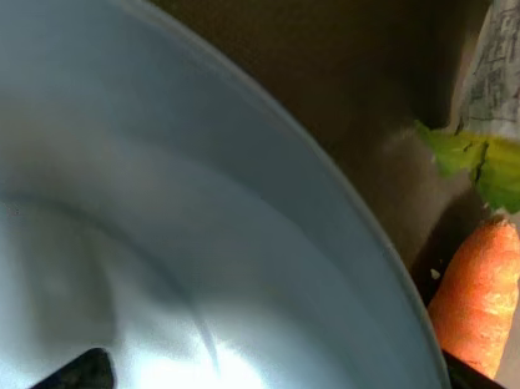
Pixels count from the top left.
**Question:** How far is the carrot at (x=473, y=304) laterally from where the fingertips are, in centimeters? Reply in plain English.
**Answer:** In the left-right direction, the carrot at (x=473, y=304) is displaced from the claw by 5.3 cm right.

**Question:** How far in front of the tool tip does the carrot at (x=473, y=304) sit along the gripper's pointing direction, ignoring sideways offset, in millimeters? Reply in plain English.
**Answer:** To be level with the carrot at (x=473, y=304), the gripper must still advance 11 mm.

